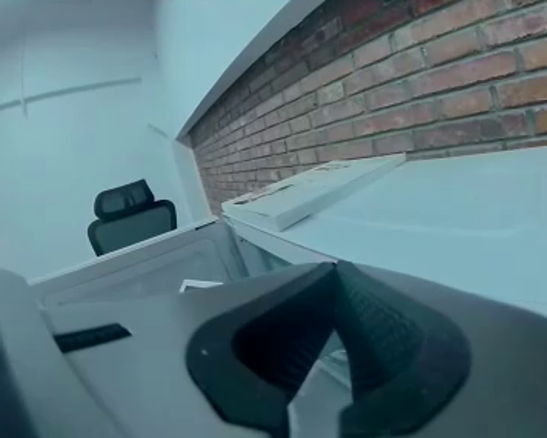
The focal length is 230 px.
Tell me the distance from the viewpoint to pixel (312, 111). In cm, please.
The depth is 68.7 cm.
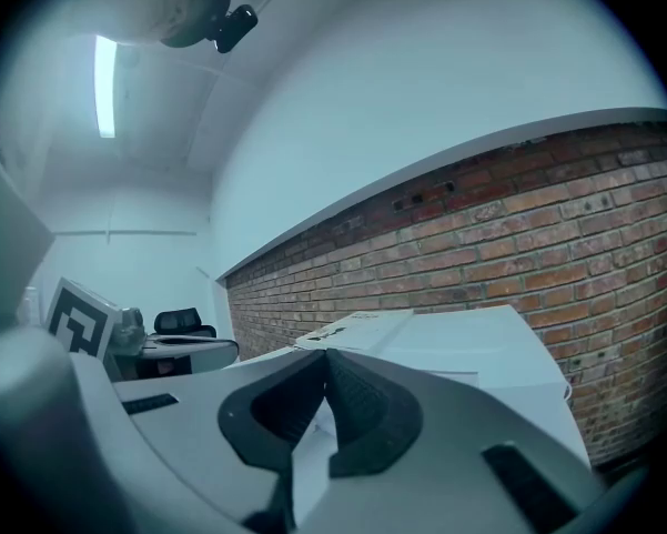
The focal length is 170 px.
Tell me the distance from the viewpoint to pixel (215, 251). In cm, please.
The depth is 194.9 cm.
